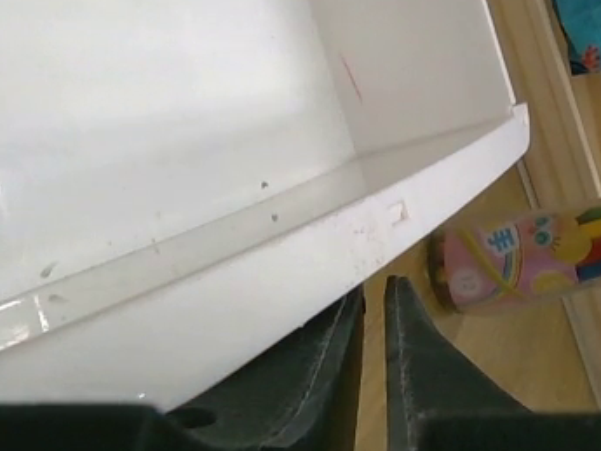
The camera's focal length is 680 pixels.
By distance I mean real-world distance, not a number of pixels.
The estimated distance from the point at (47,312) to the point at (481,392) is 11 cm.
Depth-wise, the point at (182,82) exceeds the point at (47,312) by 4 cm.
In camera coordinates, the point at (594,220) has a depth of 29 cm.
The z-distance from the camera to the point at (457,112) is 25 cm.
Comparing how far the point at (323,32) and the point at (495,366) are from the camera, the farther is the point at (495,366).
Taking depth into account, the point at (323,32) and the point at (457,112) are 6 cm apart.
Looking through the camera, the point at (481,392) is about 8 cm away.
